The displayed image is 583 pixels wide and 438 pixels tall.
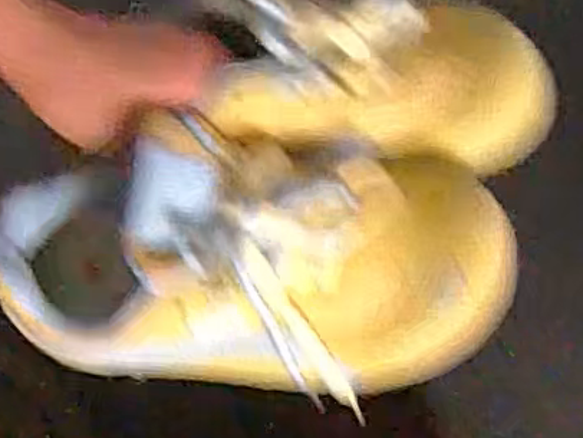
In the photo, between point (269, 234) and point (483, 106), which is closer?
point (269, 234)

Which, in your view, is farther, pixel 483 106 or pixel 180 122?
pixel 483 106

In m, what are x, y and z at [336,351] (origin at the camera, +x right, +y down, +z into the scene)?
(0.020, 0.059, 0.358)

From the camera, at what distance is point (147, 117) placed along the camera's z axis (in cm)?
33.7

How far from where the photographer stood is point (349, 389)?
0.366 metres

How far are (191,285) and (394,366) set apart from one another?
106mm

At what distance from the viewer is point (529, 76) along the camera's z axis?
39.4 centimetres

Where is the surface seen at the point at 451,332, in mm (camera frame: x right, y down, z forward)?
(72, 52, 368)

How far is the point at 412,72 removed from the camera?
0.377 meters

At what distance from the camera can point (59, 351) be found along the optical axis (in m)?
0.376

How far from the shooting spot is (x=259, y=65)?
1.159ft

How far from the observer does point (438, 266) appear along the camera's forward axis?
1.178 feet

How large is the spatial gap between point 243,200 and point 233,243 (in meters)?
0.019

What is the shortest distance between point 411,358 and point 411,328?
0.016m

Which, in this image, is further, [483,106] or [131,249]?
[483,106]

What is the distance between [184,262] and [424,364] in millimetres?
127

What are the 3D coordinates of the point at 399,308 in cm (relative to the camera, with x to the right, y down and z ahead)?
(4.7, 3.9, 35.7)

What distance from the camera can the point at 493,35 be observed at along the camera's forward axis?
39.2 cm

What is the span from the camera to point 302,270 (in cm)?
34.3

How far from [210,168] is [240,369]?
0.095m

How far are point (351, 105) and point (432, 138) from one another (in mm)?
42
